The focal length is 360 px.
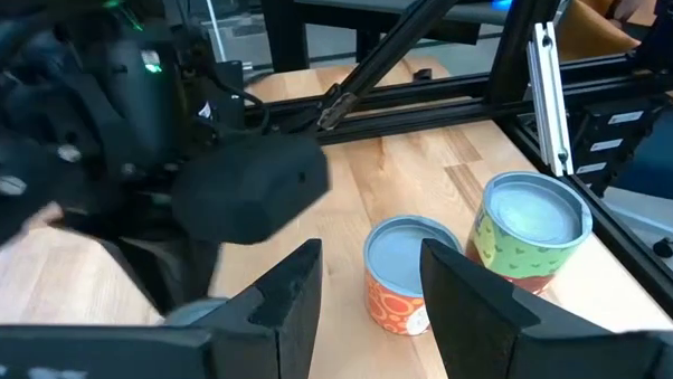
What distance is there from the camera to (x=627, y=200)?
878mm

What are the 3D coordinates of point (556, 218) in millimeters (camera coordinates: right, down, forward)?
(137, 18, 225)

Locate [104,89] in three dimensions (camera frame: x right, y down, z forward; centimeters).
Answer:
(-9.0, -3.9, 13.9)

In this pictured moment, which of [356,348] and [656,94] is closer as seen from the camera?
[356,348]

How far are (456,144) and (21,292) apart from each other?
421 mm

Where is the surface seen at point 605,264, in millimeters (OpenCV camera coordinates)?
(217, 60, 289)

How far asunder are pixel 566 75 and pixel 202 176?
1.608 ft

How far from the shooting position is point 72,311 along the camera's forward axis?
0.896 ft

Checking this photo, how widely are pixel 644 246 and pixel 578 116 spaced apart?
21.0cm

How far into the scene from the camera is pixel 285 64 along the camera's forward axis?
2.166ft

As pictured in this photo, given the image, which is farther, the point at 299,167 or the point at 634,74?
the point at 634,74

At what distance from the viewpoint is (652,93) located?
448 millimetres

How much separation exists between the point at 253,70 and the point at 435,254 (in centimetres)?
48.1

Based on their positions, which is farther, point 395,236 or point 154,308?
point 395,236

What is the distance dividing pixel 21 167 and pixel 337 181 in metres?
0.27

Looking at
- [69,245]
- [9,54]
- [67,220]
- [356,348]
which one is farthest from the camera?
[69,245]

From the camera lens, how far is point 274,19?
0.62 metres

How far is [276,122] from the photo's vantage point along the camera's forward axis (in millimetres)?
402

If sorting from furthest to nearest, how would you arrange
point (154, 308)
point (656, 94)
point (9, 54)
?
point (656, 94), point (154, 308), point (9, 54)

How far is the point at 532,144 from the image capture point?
1.277 feet

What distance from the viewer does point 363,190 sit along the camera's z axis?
13.92 inches

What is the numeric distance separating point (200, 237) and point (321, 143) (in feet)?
0.92

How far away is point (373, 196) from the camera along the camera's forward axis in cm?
34.9
